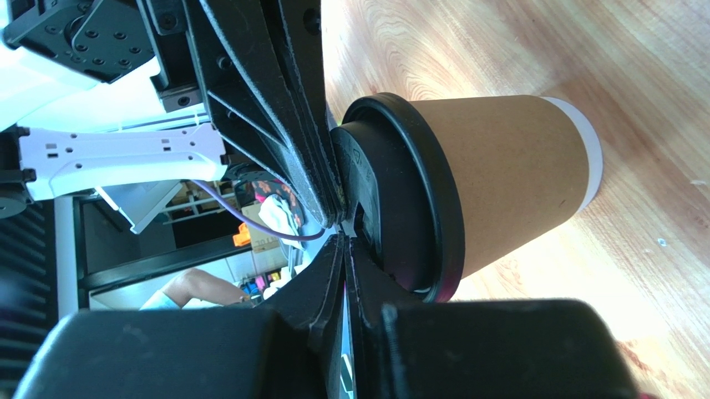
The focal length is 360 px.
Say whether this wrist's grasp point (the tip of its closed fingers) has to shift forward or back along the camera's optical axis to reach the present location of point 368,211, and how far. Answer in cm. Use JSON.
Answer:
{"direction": "back", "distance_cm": 2.3}

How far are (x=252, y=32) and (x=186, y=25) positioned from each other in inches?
1.31

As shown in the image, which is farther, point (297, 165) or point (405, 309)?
point (297, 165)

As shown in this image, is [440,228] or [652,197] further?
[652,197]

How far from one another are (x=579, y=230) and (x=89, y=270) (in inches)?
192.09

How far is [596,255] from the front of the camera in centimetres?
16.5

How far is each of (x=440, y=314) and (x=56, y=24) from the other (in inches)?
9.97

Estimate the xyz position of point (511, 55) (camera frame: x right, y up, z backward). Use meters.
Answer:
(0.082, 0.073, -0.181)

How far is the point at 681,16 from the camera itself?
0.116 meters

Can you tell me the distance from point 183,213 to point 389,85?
14.976 ft

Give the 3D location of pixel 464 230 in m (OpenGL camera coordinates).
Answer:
(0.037, -0.011, -0.117)

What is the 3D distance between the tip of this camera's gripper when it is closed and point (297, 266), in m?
0.894

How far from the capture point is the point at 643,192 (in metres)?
0.139

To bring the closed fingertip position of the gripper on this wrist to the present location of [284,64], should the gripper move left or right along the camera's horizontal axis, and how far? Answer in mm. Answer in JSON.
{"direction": "left", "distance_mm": 24}

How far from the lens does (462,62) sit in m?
0.216

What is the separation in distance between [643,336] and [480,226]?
10.3cm

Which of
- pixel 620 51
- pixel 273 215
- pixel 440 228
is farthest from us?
pixel 273 215

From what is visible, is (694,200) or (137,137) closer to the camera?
(694,200)

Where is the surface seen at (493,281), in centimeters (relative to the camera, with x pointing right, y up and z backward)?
(9.7, -5.7, -24.2)

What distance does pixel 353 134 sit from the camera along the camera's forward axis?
126 mm

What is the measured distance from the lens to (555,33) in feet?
0.513

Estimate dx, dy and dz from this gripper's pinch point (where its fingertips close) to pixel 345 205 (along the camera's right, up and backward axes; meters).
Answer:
(-0.001, 0.014, -0.002)

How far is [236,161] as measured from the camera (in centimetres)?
45.0

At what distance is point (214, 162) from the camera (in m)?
0.441

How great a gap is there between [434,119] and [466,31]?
116 millimetres

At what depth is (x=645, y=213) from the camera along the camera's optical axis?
0.140m

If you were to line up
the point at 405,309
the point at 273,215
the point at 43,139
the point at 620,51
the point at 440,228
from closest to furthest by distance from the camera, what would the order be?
the point at 405,309 < the point at 440,228 < the point at 620,51 < the point at 43,139 < the point at 273,215
